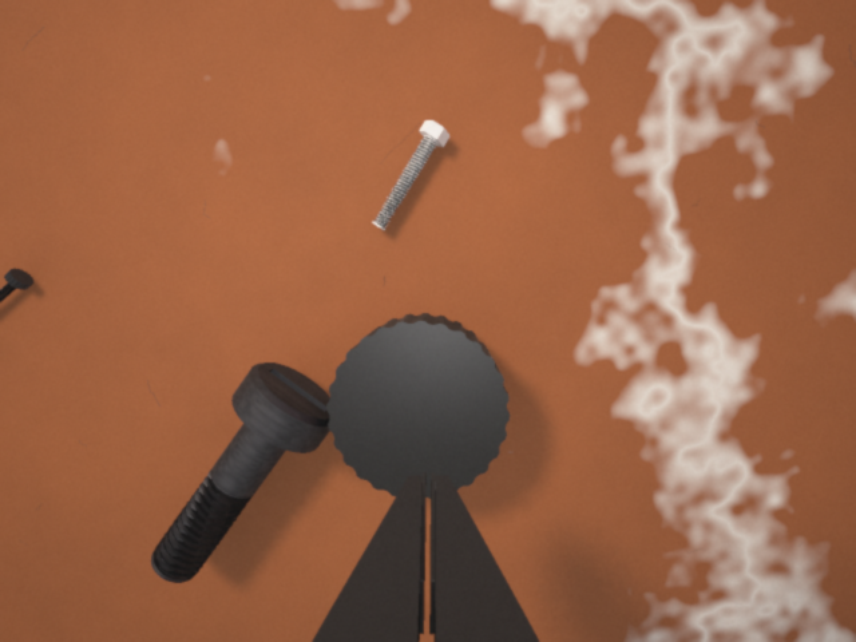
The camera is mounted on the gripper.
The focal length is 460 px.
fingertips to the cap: 36 mm
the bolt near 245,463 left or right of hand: left
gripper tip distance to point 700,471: 109 mm
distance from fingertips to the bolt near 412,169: 96 mm
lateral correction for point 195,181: left 77 mm
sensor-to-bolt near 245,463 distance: 136 mm
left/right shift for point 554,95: right 38 mm
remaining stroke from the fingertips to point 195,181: 88 mm
